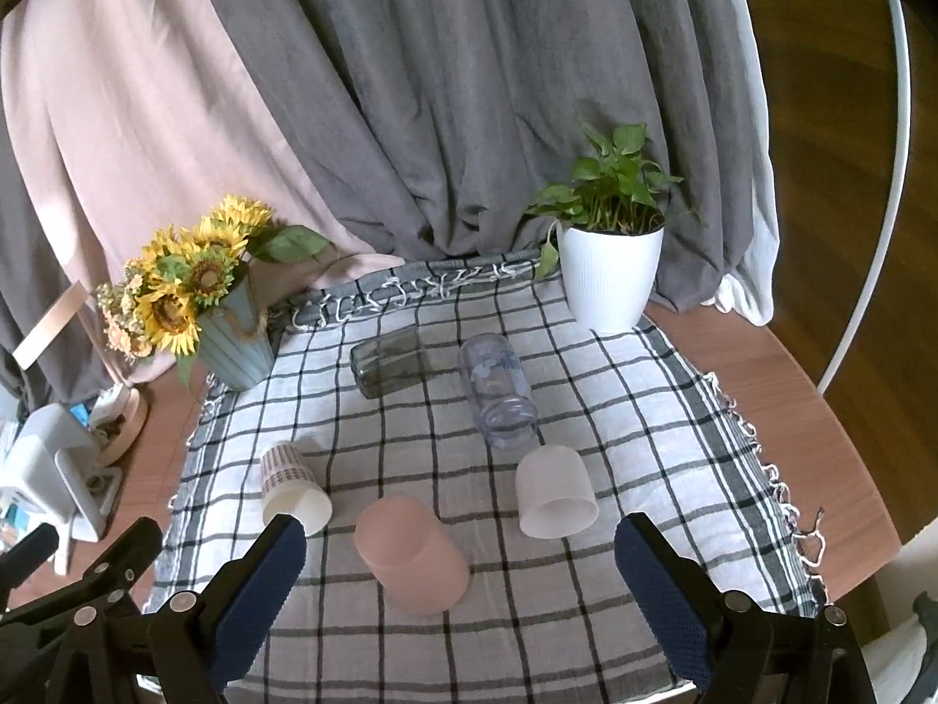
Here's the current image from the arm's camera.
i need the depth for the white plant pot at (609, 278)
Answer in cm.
Around 43.7 cm.

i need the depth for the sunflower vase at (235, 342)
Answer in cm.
Around 49.0 cm.

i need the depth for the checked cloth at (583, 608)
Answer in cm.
Around 28.8 cm.

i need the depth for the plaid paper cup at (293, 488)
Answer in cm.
Around 34.1 cm.

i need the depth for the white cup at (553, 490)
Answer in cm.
Around 30.6 cm.

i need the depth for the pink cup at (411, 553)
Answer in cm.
Around 24.1 cm.

